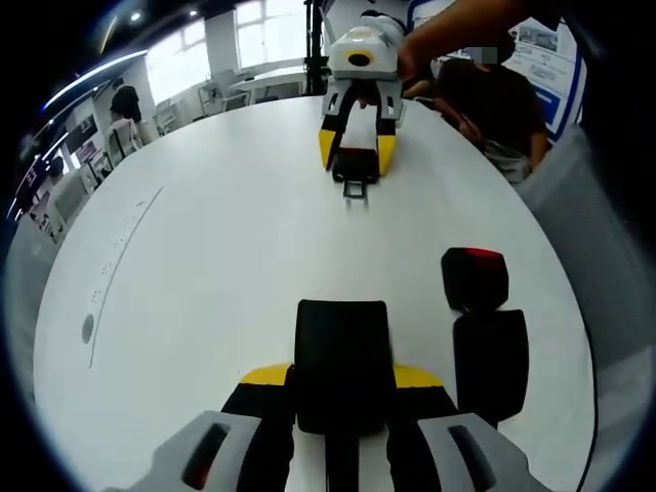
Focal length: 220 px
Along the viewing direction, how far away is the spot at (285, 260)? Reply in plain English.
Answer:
Its depth is about 6.7 in.
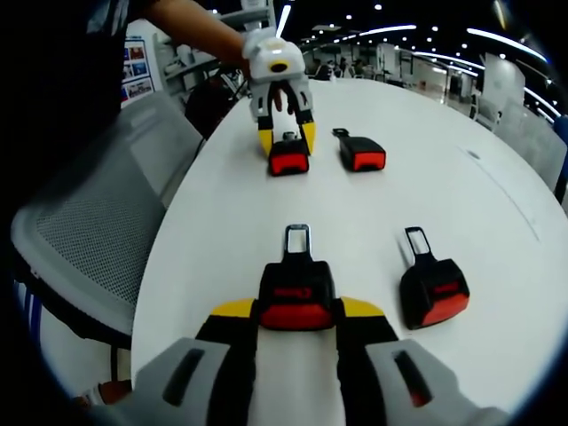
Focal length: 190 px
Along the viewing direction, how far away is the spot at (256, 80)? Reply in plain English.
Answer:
Its depth is about 8.5 in.
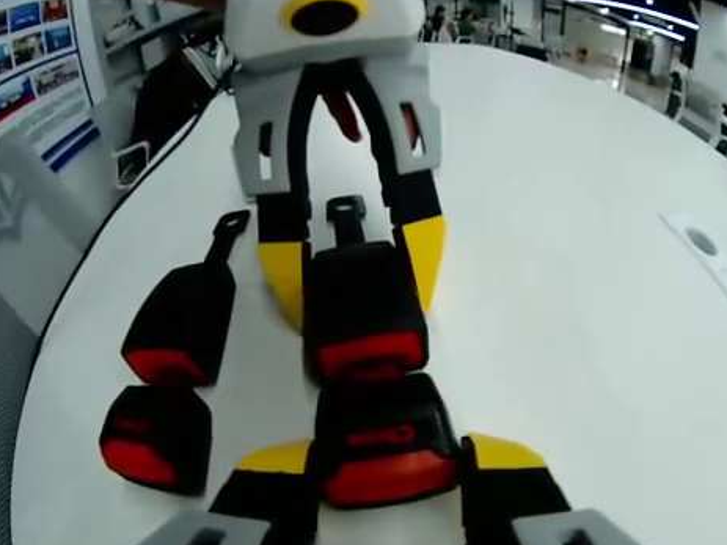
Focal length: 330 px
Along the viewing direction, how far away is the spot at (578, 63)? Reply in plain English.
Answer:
Its depth is about 154.3 in.
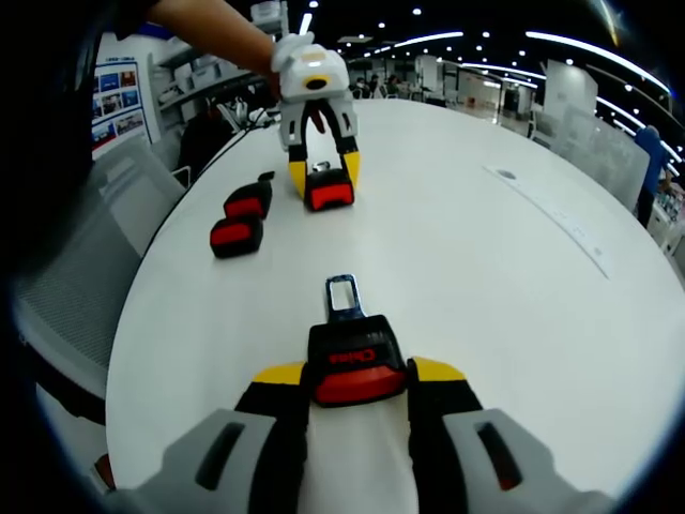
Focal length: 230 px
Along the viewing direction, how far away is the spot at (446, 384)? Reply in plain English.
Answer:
Its depth is about 2.9 in.
